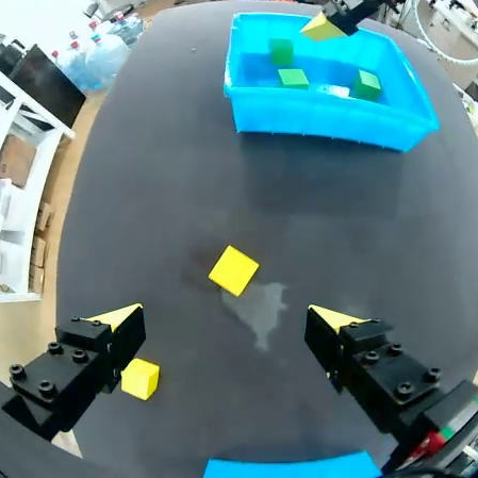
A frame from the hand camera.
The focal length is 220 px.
After mirroring the image left-to-right, is the green cube at pixel <366, 88> on the right or left side?
Answer:
Left
If the frame stays fixed, which way must the picture move to put the green cube at pixel <366, 88> in the centre, right or left?
Answer:
Left
Which is safer from a crop that removes the top part of the photo, the green cube at pixel <366, 88> or the yellow cube at pixel <233, 269>?
Answer:
The yellow cube
